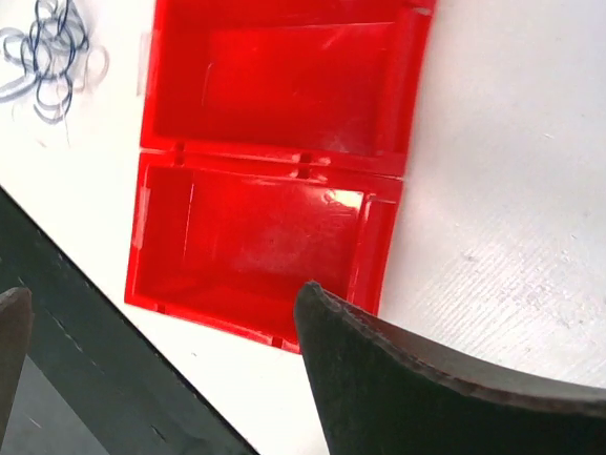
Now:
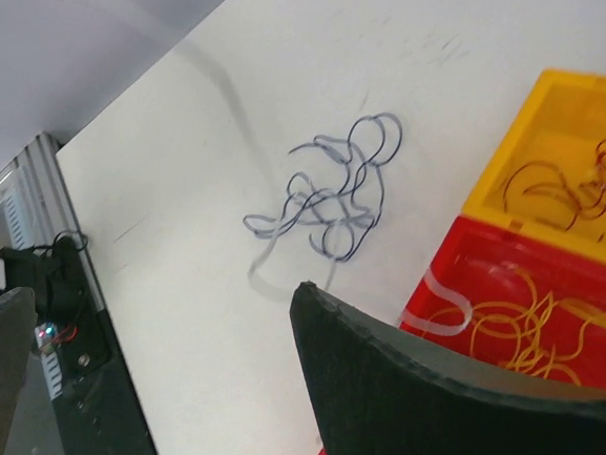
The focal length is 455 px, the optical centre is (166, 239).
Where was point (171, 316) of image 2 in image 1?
[15, 112]
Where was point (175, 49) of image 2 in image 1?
out of view
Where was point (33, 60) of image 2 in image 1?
out of view
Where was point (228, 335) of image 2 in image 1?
[66, 95]
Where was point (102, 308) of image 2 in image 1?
out of view
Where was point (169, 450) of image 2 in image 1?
[60, 231]
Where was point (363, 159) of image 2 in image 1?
out of view
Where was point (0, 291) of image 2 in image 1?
out of view
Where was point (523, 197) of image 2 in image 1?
out of view
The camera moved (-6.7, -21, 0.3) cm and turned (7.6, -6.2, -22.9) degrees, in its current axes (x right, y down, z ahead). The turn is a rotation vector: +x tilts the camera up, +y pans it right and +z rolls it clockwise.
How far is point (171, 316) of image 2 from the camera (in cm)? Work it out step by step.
In image 1: (15, 112)
Lens distortion: small
Corrected for the turn = (15, 112) rotated by (-7.6, 6.2, 22.9) degrees = (117, 140)
Disparity in y = 140 - 316 = -176 px
Pixels from centre = 140 - 239 = -99 px
Depth = (focal length · move down - pixels from centre · move ahead) / disparity = (455 · (-21) - (-99) · 0.3) / (-176) = (-9555 - (-29.7)) / (-176) = -9525.3 / (-176) = 54.1 cm
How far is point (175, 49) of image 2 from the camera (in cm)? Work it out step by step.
In image 1: out of view, so can't triangulate
Estimated depth ≈ 64.5 cm
